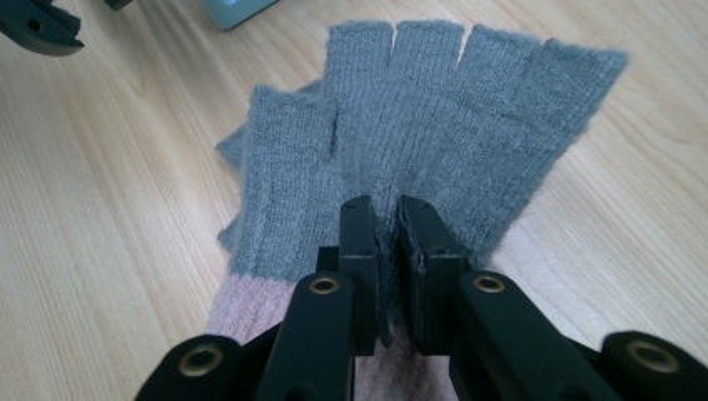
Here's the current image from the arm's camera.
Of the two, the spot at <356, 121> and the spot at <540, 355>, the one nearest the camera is the spot at <540, 355>.
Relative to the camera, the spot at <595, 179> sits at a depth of 18 cm.
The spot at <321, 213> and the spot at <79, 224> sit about 14 cm from each other.
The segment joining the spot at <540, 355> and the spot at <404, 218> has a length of 5 cm.
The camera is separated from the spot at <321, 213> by 14 cm.
